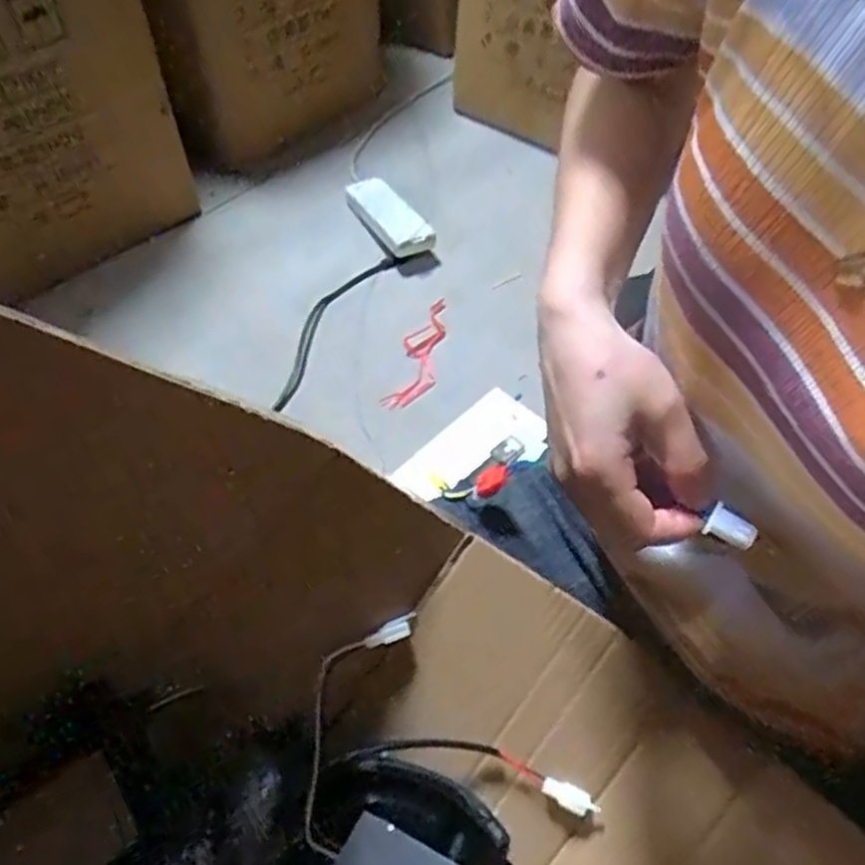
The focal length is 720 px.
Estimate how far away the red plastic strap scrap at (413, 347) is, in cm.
109.4
